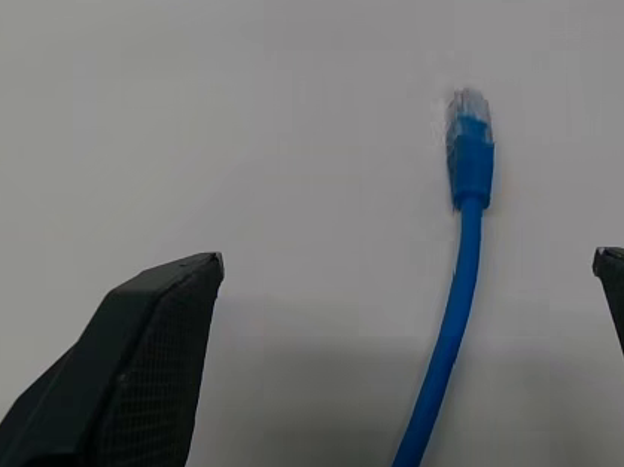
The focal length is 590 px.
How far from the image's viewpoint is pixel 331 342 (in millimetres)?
134

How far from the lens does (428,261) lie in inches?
6.00

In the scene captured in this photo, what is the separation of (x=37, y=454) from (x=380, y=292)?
96 mm

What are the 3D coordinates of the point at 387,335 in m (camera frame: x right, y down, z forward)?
(0.018, 0.024, 0.138)

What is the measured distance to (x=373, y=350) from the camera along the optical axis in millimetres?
136

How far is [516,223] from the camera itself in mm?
163

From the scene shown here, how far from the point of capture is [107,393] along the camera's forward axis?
65mm

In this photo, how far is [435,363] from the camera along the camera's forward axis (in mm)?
134

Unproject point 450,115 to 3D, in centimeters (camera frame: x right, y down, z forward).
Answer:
(4.4, -3.8, 18.4)

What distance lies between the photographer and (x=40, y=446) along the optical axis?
6.0cm

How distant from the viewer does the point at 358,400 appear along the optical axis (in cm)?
12.9

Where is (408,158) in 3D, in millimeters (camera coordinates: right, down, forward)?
(29, -22, 172)

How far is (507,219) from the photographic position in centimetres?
16.4
